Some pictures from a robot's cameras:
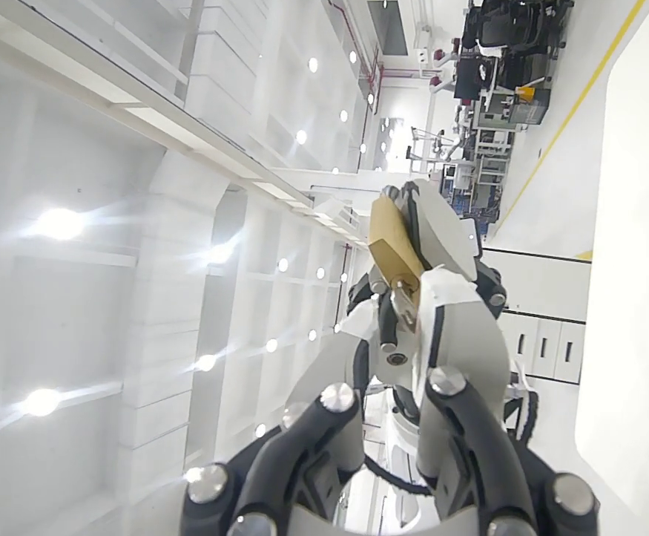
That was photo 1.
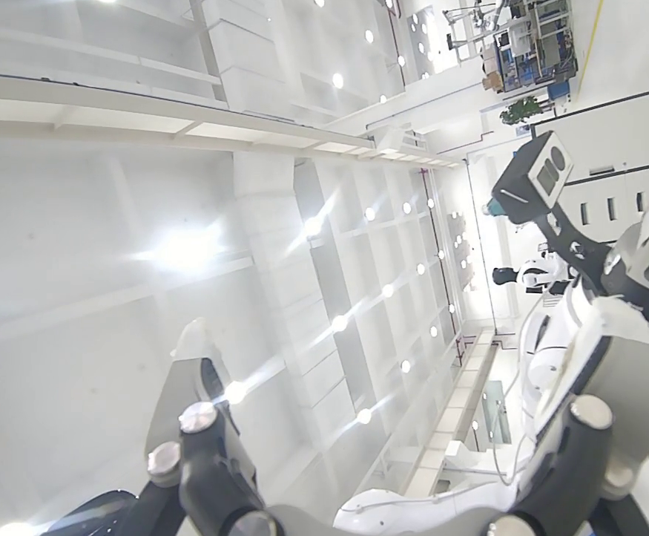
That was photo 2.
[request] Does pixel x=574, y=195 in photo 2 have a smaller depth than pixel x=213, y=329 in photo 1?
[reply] Yes.
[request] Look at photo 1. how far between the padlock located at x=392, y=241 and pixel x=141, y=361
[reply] Approximately 3.86 metres.
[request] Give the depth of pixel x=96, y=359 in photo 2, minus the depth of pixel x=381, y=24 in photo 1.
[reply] -3.06 metres.
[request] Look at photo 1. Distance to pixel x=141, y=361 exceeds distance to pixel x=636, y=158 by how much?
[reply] Approximately 3.06 metres.
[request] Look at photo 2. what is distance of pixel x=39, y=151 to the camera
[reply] Approximately 2.96 metres.
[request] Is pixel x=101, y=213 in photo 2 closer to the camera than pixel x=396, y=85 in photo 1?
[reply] Yes.
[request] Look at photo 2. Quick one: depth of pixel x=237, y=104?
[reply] Approximately 3.81 metres.
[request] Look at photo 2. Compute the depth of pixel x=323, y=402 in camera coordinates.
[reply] Approximately 4.29 metres.
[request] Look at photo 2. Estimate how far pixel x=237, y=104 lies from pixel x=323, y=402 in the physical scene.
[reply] Approximately 3.44 metres.
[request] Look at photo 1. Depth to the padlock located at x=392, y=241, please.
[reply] Approximately 0.14 metres.
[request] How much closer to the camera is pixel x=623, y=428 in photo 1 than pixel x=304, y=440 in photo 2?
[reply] 3.86 metres.
